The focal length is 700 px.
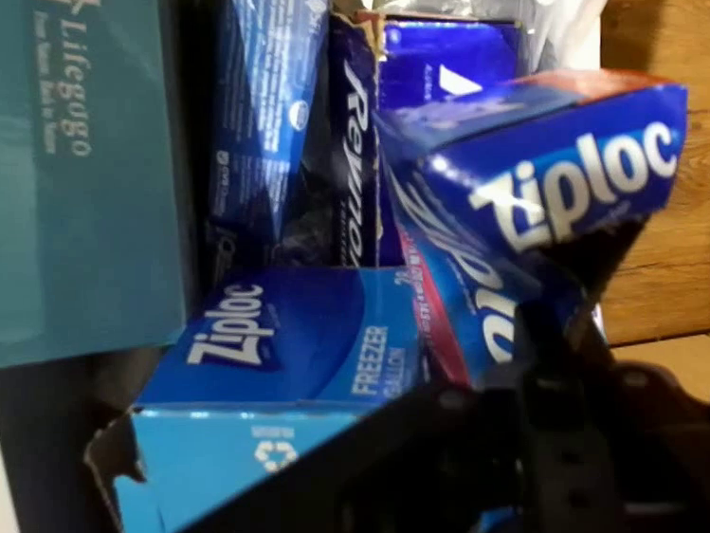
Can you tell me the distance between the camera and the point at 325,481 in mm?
99

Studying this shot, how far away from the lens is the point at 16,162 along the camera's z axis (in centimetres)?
21.7

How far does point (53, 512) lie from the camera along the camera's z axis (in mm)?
298

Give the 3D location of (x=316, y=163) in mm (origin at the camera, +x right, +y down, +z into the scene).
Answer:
(-17, -46, 314)

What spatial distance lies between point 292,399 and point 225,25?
175mm

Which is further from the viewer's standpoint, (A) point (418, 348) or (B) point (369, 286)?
(B) point (369, 286)

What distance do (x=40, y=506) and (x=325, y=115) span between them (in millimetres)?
199

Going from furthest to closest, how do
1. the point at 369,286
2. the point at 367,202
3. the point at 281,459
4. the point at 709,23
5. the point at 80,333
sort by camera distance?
the point at 709,23, the point at 367,202, the point at 369,286, the point at 80,333, the point at 281,459

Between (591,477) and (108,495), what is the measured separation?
189 mm

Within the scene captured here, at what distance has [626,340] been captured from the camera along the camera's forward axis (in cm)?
101.9

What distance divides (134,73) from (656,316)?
950 mm

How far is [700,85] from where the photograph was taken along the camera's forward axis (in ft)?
3.108

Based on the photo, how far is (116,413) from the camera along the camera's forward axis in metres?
0.368

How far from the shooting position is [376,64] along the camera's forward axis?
27.1 centimetres

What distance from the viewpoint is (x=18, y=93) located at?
219 mm

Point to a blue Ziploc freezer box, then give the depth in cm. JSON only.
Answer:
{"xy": [294, 330], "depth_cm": 24.3}

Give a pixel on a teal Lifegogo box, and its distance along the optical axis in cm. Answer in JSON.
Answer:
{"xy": [47, 168], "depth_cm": 22.3}

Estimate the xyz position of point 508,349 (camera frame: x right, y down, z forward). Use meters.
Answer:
(0.035, 0.019, 0.155)

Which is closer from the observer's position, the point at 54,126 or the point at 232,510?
the point at 232,510
